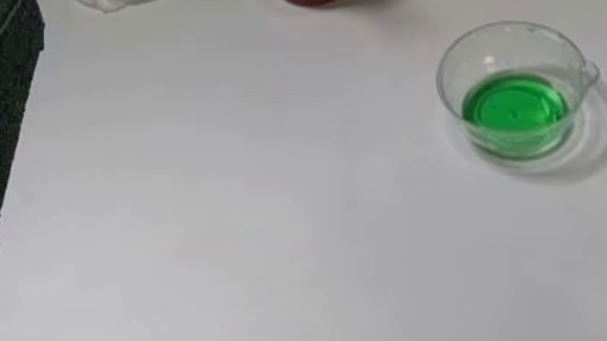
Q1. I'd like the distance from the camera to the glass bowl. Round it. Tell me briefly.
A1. Somewhere near 57 cm.

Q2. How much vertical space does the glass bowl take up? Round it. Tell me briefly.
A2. Its top is 3 cm up.

